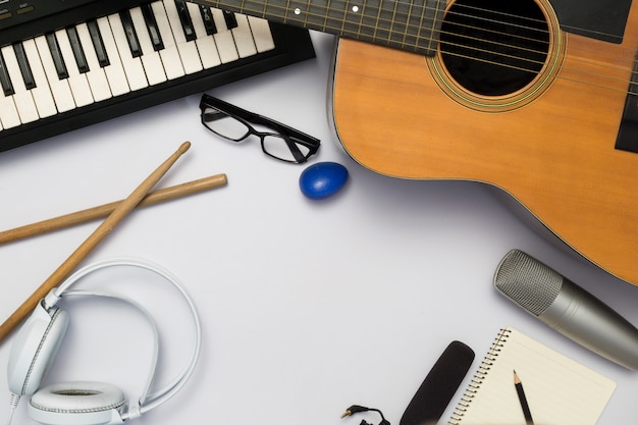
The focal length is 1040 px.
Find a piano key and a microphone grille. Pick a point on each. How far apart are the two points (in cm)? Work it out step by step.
Piano key: at (114, 60), depth ≈ 109.1 cm
Microphone grille: at (527, 281), depth ≈ 114.2 cm
Difference in the image plane ≈ 50.1 cm
Depth difference = 114.2 − 109.1 = 5.1 cm
Total distance = √(difference in the image plane² + depth difference²) = √(50.1² + 5.1²) = 50.4 cm
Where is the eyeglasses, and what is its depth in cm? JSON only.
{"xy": [243, 128], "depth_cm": 115.8}
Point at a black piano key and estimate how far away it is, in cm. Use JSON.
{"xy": [130, 33], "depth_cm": 108.9}
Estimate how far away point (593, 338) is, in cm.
114.8
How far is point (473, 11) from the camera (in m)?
1.090
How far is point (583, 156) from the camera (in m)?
1.066
